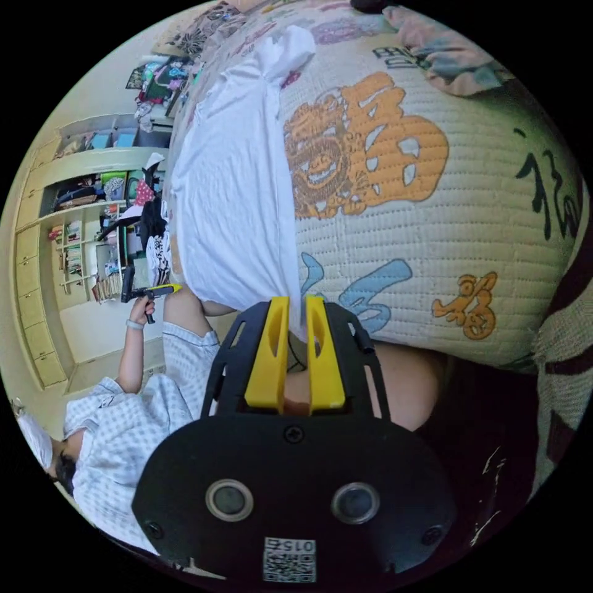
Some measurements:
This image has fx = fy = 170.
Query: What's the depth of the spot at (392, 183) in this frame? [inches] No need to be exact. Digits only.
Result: 4
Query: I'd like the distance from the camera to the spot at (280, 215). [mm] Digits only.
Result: 189
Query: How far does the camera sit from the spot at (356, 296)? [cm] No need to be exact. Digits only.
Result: 15
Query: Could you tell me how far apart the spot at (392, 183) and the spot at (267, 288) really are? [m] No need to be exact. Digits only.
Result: 0.19
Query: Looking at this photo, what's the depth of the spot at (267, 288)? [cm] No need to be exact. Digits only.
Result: 24
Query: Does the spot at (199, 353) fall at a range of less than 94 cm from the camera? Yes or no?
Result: Yes.
